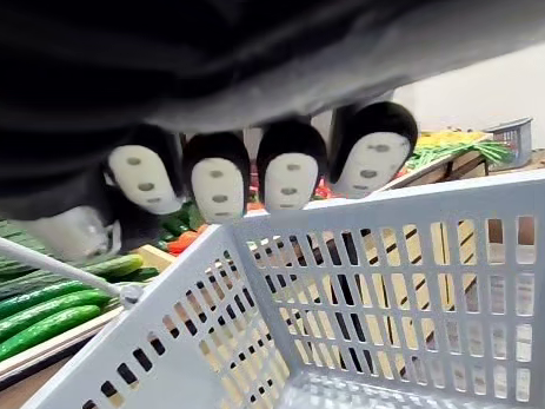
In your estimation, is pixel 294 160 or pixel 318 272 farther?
pixel 318 272

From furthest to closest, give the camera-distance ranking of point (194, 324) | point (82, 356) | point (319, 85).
1. point (194, 324)
2. point (82, 356)
3. point (319, 85)

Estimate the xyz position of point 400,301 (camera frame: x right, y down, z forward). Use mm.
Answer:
(101, 78, 298)

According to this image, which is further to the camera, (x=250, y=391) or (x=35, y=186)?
(x=250, y=391)

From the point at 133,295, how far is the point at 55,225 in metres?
0.194

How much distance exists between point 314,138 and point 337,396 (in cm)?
32.6

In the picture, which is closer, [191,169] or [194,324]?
[191,169]

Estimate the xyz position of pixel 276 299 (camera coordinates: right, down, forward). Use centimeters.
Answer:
(0.3, 9.3, 34.5)

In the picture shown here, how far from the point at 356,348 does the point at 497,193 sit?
0.179 m

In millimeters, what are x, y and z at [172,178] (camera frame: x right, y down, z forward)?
(-24, -6, 85)

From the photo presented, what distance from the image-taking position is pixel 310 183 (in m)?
0.094

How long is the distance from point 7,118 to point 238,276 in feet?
1.077

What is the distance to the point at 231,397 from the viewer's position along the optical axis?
0.296 metres

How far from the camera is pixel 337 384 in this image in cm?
35.2

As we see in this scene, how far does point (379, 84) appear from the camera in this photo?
0.216ft

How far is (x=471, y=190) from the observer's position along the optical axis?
0.235m

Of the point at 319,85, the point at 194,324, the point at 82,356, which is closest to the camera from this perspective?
the point at 319,85

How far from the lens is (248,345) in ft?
1.090

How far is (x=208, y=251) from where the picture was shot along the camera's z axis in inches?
12.00

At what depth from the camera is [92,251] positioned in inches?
3.50

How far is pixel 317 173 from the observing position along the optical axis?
0.091 m

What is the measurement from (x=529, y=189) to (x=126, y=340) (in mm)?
260

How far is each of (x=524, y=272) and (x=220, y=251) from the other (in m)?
0.216
